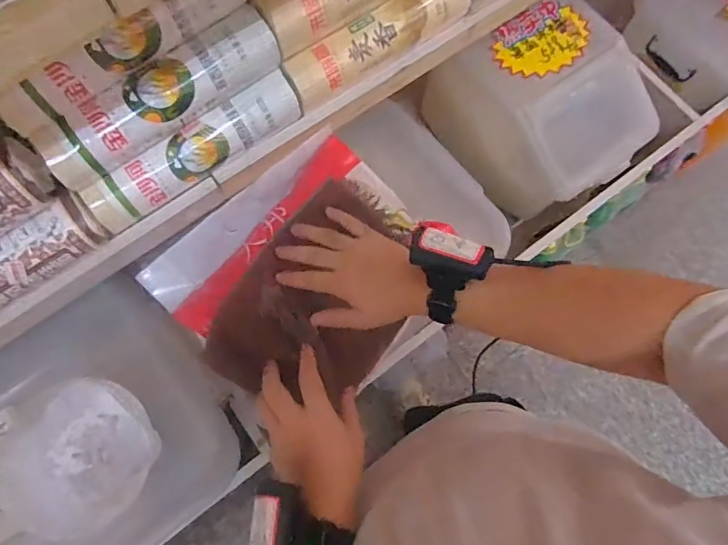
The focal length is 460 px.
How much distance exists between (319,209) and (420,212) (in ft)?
0.61

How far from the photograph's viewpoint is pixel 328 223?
1.731 feet

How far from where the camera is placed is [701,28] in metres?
0.83

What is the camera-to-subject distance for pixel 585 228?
1195mm

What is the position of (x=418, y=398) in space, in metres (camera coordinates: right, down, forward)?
(0.149, 0.354, 1.306)

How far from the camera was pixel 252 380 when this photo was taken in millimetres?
502

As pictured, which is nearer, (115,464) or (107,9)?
(107,9)

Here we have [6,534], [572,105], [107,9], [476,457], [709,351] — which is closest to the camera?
[107,9]

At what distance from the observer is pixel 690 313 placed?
1.085 feet

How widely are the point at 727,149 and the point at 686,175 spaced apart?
0.12 metres

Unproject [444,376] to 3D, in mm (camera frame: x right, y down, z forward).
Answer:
(239, 311, 1401)

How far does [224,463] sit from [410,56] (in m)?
0.53

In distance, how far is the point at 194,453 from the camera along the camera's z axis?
53.6 centimetres

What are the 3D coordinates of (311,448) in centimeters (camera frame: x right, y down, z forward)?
(-4.9, 16.2, 42.4)

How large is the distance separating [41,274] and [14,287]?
2.6 cm

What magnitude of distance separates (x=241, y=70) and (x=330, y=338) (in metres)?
0.29

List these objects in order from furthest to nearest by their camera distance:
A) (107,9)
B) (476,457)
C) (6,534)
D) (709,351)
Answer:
(6,534)
(476,457)
(709,351)
(107,9)

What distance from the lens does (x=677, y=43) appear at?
872 mm

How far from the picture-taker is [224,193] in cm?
51.9

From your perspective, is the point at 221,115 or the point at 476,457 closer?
the point at 476,457

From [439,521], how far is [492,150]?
65.3 cm

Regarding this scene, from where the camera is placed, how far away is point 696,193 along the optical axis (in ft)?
5.00
